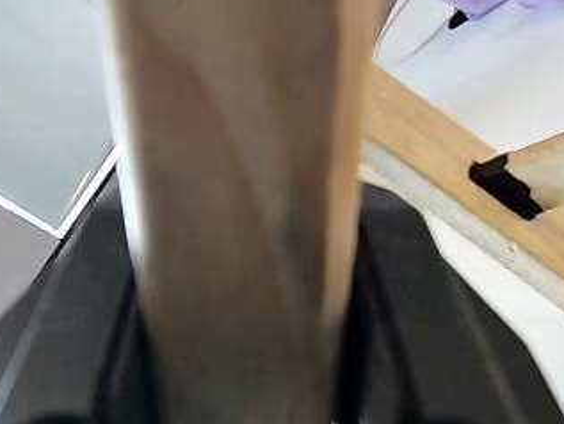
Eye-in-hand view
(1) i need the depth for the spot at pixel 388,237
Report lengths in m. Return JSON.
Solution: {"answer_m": 0.072}
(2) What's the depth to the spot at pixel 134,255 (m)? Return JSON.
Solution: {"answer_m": 0.061}
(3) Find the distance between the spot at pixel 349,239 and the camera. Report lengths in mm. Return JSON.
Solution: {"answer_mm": 63}
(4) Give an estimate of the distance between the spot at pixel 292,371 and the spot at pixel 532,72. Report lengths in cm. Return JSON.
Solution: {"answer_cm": 50.0}
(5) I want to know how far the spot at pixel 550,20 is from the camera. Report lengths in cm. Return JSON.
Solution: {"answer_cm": 51.5}
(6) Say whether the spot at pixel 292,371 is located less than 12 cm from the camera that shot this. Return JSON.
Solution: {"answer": true}
